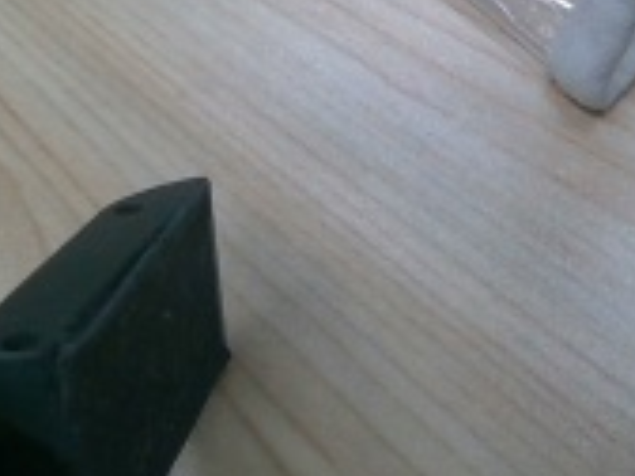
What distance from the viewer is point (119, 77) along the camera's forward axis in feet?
0.43

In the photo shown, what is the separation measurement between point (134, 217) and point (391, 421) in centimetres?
4.1

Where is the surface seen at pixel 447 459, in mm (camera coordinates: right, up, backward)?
(16, -27, -101)

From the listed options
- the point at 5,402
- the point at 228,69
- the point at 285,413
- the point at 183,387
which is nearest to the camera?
the point at 5,402

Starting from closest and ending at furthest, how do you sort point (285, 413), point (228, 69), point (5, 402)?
1. point (5, 402)
2. point (285, 413)
3. point (228, 69)

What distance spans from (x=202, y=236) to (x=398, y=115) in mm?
45

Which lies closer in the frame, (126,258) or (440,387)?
(126,258)

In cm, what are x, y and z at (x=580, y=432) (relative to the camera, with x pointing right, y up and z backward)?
(3.2, -2.4, -9.9)

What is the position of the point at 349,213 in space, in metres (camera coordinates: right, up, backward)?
(0.005, 0.004, -0.116)

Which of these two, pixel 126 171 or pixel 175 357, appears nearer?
pixel 175 357

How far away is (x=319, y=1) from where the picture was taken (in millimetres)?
132

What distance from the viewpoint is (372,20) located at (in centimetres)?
13.0

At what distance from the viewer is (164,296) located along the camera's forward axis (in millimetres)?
80

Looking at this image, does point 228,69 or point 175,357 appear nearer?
point 175,357

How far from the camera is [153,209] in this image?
8.6 cm

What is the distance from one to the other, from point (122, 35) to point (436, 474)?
0.272 feet

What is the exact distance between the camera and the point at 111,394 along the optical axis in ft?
0.23

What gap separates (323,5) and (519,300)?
5.8 centimetres

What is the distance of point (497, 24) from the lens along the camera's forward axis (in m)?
0.13

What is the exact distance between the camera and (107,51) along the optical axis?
13.3 centimetres

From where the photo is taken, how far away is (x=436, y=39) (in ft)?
0.41

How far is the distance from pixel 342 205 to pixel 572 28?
44 mm
